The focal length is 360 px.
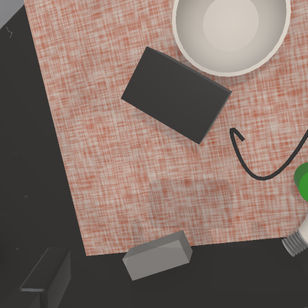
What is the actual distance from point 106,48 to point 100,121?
0.068 metres

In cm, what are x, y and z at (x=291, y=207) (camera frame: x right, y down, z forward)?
(12.1, 4.7, 31.2)

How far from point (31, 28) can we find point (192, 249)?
0.262 meters

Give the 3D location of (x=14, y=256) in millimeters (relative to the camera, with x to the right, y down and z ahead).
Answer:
(-154, 113, 395)

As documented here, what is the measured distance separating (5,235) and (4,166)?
3.10 inches

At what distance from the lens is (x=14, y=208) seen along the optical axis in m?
0.384

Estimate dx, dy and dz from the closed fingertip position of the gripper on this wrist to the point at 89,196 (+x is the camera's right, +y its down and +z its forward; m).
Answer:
(-0.082, 0.006, 0.242)

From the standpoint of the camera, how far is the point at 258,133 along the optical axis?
1.009 ft

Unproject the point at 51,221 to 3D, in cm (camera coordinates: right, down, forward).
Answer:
(-10.9, 7.1, 37.6)

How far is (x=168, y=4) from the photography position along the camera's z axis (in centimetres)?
30.6

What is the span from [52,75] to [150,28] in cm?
10.6

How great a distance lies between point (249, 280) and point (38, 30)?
0.309m

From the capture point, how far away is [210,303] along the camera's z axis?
0.349 meters

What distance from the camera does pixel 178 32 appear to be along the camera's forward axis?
281 millimetres

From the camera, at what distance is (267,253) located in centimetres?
32.6

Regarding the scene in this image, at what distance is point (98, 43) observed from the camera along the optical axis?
1.073 feet

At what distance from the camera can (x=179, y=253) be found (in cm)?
32.1

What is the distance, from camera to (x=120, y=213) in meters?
0.354

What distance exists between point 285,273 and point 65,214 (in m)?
0.222
